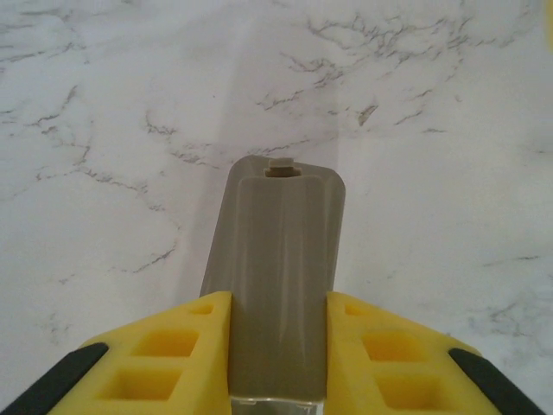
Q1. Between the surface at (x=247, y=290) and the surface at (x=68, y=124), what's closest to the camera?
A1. the surface at (x=247, y=290)

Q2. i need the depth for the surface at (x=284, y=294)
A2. ~3 inches

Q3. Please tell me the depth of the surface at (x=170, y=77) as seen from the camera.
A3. ~7 inches

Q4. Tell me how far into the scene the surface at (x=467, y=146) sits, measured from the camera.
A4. ~6 inches

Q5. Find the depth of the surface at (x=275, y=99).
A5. ~7 inches

